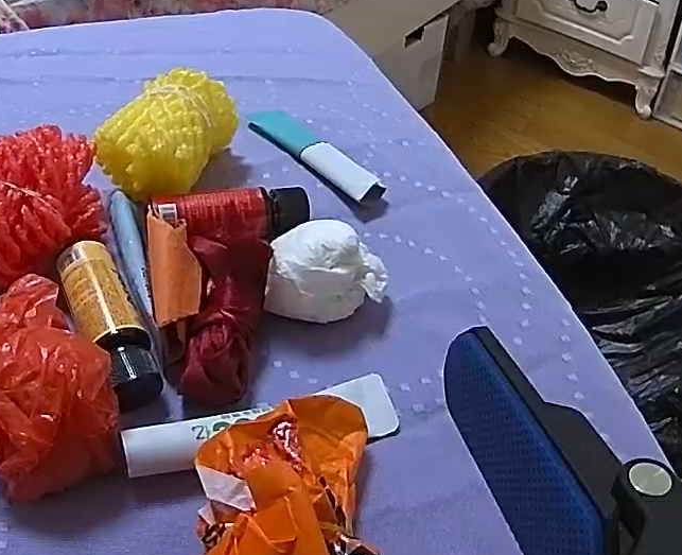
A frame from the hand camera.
Of point (x=465, y=102) and point (x=661, y=411), the camera is farther from point (x=465, y=102).
The depth of point (x=408, y=405) is 237 mm.
Point (x=605, y=366) is at a depth of 261 mm.
The camera is separated from point (x=668, y=99) by 1698 mm.
Point (x=277, y=264) sits 236 mm from the camera.
Looking through the camera, point (x=416, y=31) is about 1415 mm away.
The straight-line distance between point (x=605, y=366) and point (x=408, y=405) is 91 mm.
